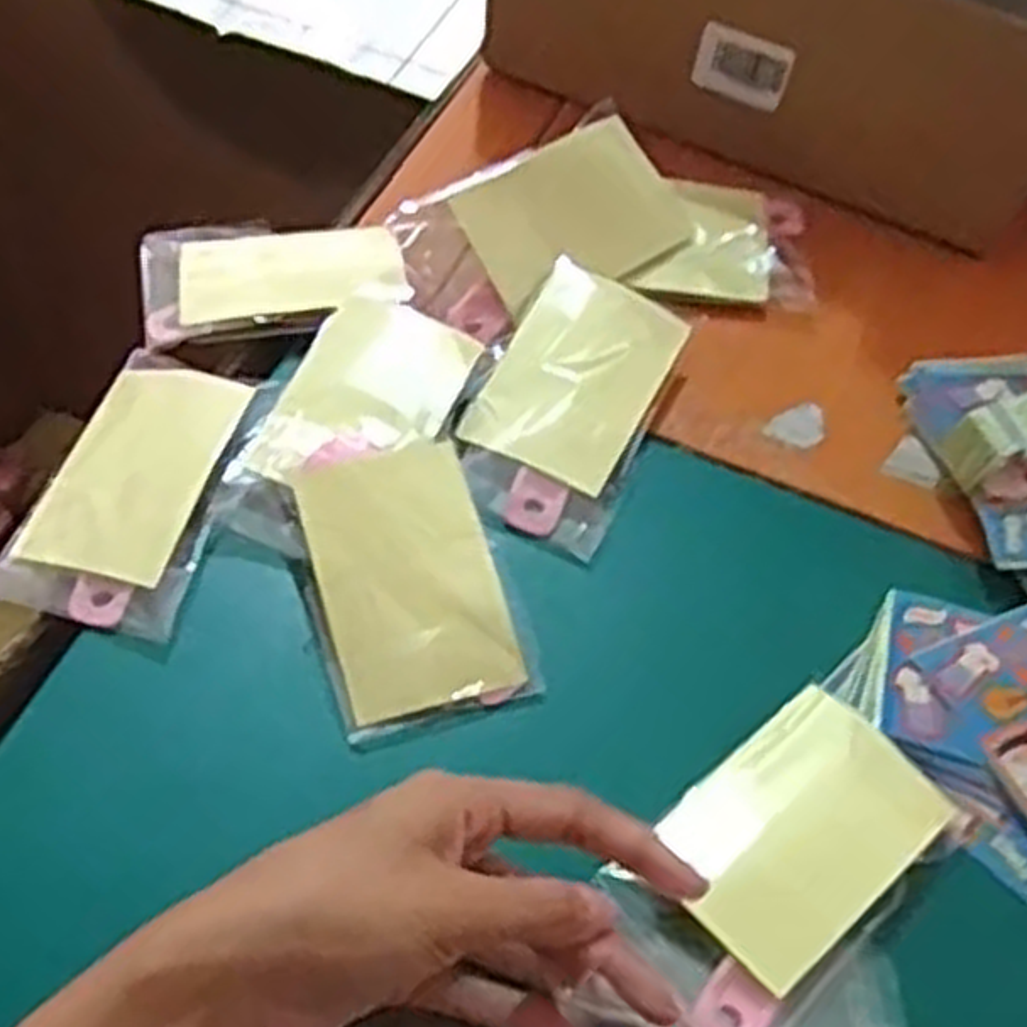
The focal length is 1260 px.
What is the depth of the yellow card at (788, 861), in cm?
39.2
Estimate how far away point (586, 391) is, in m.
0.481
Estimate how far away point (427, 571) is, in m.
0.431
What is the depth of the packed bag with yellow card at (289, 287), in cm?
52.7
